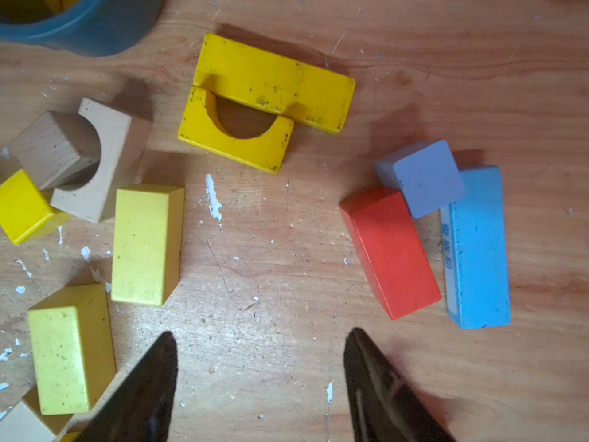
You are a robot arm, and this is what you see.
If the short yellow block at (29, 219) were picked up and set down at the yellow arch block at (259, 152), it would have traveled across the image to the right.
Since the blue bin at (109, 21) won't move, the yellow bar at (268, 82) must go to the left in the image to meet it.
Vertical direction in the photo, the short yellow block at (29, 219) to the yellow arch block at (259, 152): up.
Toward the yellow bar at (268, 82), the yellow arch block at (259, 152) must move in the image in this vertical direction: up.
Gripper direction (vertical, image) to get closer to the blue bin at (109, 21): up.
